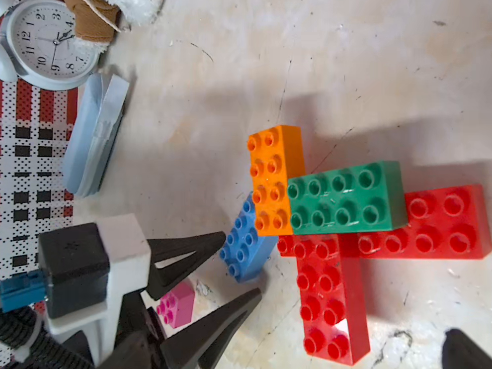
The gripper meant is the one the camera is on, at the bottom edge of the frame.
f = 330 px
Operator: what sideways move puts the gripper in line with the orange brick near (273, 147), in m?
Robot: Left 0.010 m
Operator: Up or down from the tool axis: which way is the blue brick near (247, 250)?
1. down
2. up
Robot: 1
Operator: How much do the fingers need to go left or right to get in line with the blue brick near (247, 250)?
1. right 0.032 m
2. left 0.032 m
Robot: 2
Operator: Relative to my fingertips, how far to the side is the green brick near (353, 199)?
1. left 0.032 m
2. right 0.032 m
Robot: 2
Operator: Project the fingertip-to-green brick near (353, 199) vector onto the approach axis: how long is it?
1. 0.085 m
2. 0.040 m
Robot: 1
